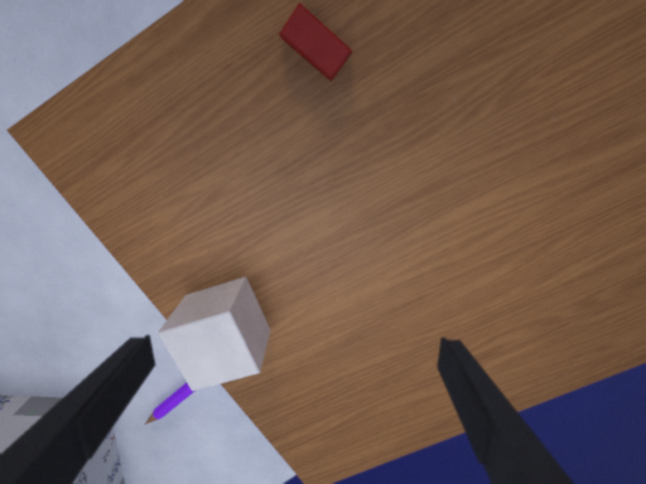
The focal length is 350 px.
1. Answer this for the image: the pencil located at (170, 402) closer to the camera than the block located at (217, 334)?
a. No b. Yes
a. No
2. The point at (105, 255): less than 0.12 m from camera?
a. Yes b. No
b. No
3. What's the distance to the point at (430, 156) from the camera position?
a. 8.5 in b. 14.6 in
a. 8.5 in
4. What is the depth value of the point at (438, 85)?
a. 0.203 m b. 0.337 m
a. 0.203 m
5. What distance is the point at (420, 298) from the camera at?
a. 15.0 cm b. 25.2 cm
b. 25.2 cm
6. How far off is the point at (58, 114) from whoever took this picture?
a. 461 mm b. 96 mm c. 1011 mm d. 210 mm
d. 210 mm
